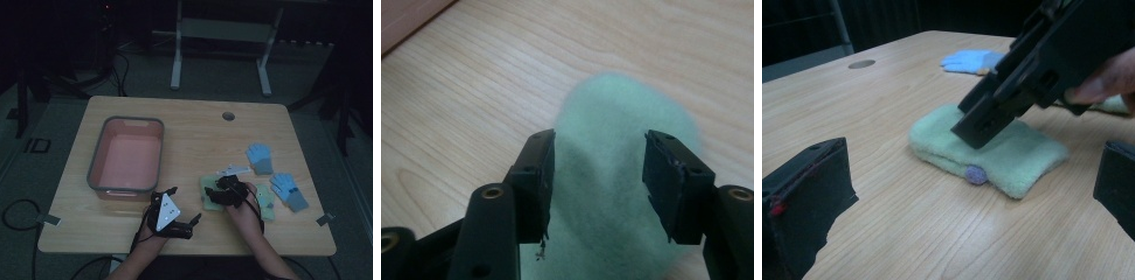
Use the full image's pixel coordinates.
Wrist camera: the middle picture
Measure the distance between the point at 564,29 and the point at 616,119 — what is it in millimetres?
87

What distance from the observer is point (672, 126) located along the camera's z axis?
123mm

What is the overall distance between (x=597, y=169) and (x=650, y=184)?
0.026 meters

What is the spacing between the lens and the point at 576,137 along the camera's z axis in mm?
121

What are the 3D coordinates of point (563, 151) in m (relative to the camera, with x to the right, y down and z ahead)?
(-0.002, 0.005, 0.119)

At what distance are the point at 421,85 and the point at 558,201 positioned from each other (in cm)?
12.2

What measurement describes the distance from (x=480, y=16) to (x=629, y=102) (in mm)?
131

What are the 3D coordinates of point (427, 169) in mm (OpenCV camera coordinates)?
(-75, 16, 138)

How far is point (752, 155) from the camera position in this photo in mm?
125

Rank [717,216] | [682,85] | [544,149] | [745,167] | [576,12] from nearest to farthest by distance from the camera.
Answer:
1. [717,216]
2. [544,149]
3. [745,167]
4. [682,85]
5. [576,12]

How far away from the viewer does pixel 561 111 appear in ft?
0.479

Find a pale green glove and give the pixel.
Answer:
[620, 110]

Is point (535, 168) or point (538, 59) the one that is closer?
point (535, 168)

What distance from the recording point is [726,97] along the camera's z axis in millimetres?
141

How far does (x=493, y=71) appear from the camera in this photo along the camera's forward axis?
0.535ft

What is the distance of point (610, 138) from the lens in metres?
0.116

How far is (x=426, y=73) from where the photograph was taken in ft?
0.548

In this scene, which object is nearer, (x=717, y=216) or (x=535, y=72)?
(x=717, y=216)
